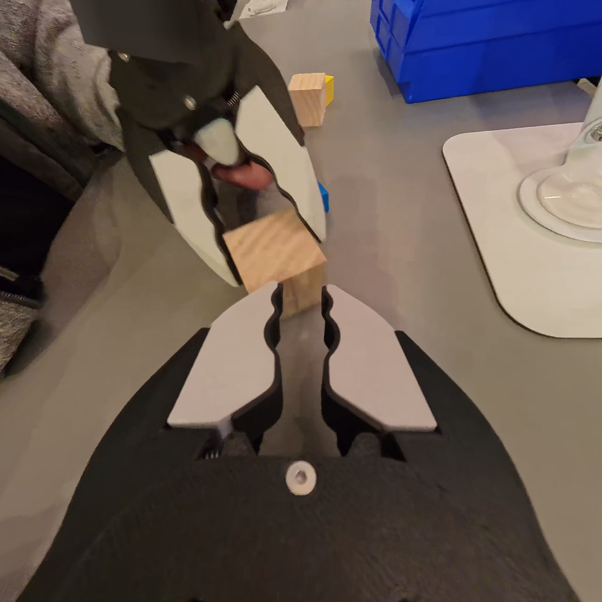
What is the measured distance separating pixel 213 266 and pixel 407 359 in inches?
5.40

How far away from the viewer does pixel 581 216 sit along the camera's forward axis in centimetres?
19.1

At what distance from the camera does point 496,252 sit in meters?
0.19

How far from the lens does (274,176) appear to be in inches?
6.20

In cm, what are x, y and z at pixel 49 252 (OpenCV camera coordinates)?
(-25.4, -4.9, 25.5)

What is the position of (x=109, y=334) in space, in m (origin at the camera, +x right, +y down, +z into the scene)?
(-0.152, 0.026, 0.200)

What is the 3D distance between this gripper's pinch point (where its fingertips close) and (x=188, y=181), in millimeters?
98

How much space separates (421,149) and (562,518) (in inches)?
11.89

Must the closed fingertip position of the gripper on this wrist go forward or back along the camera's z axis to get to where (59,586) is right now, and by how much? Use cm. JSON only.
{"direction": "back", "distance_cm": 10.5}

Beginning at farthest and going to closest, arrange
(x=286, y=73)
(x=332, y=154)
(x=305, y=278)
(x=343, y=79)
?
(x=286, y=73)
(x=343, y=79)
(x=332, y=154)
(x=305, y=278)

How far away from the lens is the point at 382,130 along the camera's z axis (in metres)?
0.29

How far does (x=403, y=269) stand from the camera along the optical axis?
200 millimetres

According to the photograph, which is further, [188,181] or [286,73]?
[286,73]

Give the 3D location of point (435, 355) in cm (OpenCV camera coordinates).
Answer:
(8.8, 3.5, 16.5)

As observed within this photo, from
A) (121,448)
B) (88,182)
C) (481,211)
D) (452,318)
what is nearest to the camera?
(121,448)

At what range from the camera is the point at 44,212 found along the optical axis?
10.10 inches

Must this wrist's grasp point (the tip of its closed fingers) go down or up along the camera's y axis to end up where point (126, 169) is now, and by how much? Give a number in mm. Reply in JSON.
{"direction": "up", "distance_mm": 155}

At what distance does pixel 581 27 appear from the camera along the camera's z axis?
25.0 cm

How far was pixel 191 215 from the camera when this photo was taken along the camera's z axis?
162 mm

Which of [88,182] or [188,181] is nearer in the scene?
[188,181]

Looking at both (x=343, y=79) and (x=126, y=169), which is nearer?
(x=126, y=169)

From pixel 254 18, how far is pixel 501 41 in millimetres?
530

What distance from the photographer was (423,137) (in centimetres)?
27.6

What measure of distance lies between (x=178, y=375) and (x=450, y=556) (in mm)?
73

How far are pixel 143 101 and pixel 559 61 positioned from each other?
1.382 feet

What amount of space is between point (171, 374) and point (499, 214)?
26.2cm

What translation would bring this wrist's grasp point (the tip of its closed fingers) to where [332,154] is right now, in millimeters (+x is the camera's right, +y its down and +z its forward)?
(34, -156, 136)
